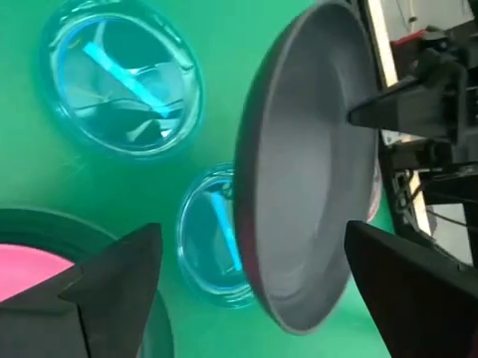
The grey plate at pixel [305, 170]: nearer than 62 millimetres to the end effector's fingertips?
no
